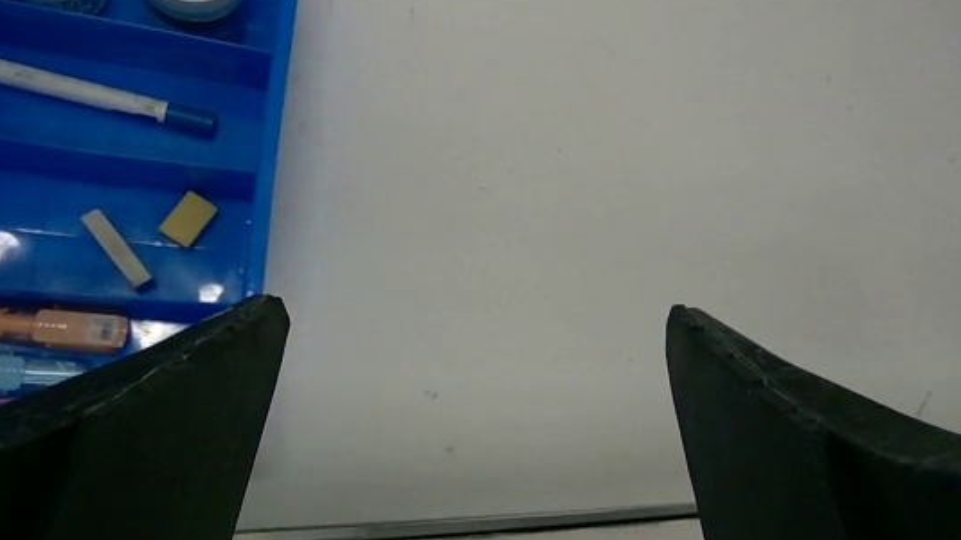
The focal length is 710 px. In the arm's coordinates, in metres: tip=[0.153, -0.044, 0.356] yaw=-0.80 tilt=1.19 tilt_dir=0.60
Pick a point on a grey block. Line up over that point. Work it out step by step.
Grey block: pixel (114, 247)
Spot straight below the gripper: (292, 397)
Error right in the picture ~ -0.114 m
Error up in the picture ~ 0.084 m
Picture right, in the arm's axes = (cos(yaw), sin(yaw)) = (cos(-0.80), sin(-0.80)) = (0.697, -0.717)
Picture up, in the arm's axes = (-sin(yaw), cos(yaw)) = (0.717, 0.697)
Move = error right * picture right + error up * picture up = -0.114 * (0.697, -0.717) + 0.084 * (0.717, 0.697) = (-0.019, 0.140) m
Goal = tip + move = (0.153, -0.044) + (-0.019, 0.140) = (0.134, 0.096) m
Length of the move = sqrt((-0.019)**2 + 0.140**2) = 0.141 m
Lined up before the move (within 0.02 m)? 0.141 >= 0.02, so no
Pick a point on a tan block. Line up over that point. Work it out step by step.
Tan block: pixel (189, 218)
Spot straight below the gripper: (292, 397)
Error right in the picture ~ -0.074 m
Error up in the picture ~ 0.109 m
Picture right, in the arm's axes = (cos(yaw), sin(yaw)) = (cos(-0.80), sin(-0.80)) = (0.697, -0.717)
Picture up, in the arm's axes = (-sin(yaw), cos(yaw)) = (0.717, 0.697)
Move = error right * picture right + error up * picture up = -0.074 * (0.697, -0.717) + 0.109 * (0.717, 0.697) = (0.027, 0.129) m
Goal = tip + move = (0.153, -0.044) + (0.027, 0.129) = (0.180, 0.085) m
Length of the move = sqrt(0.027**2 + 0.129**2) = 0.132 m
Lined up before the move (within 0.02 m)? 0.132 >= 0.02, so no
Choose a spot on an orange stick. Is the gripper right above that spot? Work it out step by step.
Orange stick: pixel (51, 326)
Spot straight below the gripper: (292, 397)
Error right in the picture ~ -0.141 m
Error up in the picture ~ 0.035 m
Picture right, in the arm's axes = (cos(yaw), sin(yaw)) = (cos(-0.80), sin(-0.80)) = (0.697, -0.717)
Picture up, in the arm's axes = (-sin(yaw), cos(yaw)) = (0.717, 0.697)
Move = error right * picture right + error up * picture up = -0.141 * (0.697, -0.717) + 0.035 * (0.717, 0.697) = (-0.073, 0.125) m
Goal = tip + move = (0.153, -0.044) + (-0.073, 0.125) = (0.080, 0.081) m
Length of the move = sqrt((-0.073)**2 + 0.125**2) = 0.145 m
Lined up (within 0.02 m)? 0.145 >= 0.02, so no
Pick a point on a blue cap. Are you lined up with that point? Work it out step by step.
Blue cap: pixel (191, 121)
Spot straight below the gripper: (292, 397)
Error right in the picture ~ -0.081 m
Error up in the picture ~ 0.175 m
Picture right, in the arm's axes = (cos(yaw), sin(yaw)) = (cos(-0.80), sin(-0.80)) = (0.697, -0.717)
Picture up, in the arm's axes = (-sin(yaw), cos(yaw)) = (0.717, 0.697)
Move = error right * picture right + error up * picture up = -0.081 * (0.697, -0.717) + 0.175 * (0.717, 0.697) = (0.069, 0.180) m
Goal = tip + move = (0.153, -0.044) + (0.069, 0.180) = (0.222, 0.136) m
Length of the move = sqrt(0.069**2 + 0.180**2) = 0.193 m
Lined up (within 0.02 m)? 0.193 >= 0.02, so no
